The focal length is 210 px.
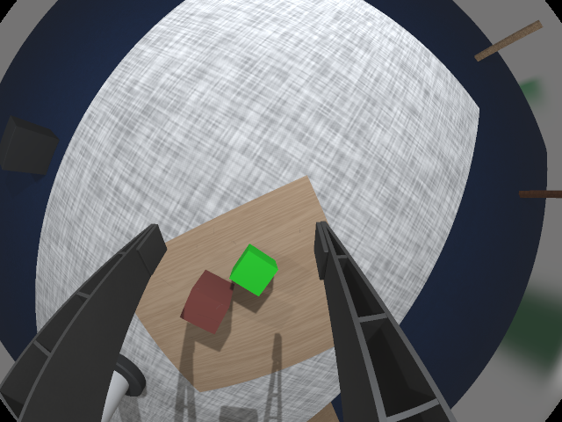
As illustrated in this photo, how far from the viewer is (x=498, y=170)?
1.317m

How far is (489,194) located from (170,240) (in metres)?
2.380

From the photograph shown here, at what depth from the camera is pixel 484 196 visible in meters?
1.280

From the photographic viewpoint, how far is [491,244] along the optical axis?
4.356ft

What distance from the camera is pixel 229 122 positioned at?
0.212 metres

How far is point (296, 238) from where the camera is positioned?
223mm

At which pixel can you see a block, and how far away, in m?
[254,270], 0.186 m

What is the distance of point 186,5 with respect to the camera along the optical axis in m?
0.192

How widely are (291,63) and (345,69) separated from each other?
72 millimetres

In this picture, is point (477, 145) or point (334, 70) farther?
point (477, 145)

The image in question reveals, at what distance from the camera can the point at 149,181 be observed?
203 millimetres

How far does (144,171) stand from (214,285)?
0.149m

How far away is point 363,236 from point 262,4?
14.30 inches

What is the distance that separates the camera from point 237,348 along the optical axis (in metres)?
0.220

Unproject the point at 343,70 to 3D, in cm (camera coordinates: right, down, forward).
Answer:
(8.2, -18.4, 22.5)

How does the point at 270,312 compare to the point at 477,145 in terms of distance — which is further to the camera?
the point at 477,145

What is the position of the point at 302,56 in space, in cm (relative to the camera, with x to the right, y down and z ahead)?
(2.8, -19.7, 21.8)

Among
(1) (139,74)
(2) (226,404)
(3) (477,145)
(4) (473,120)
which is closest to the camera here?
(1) (139,74)
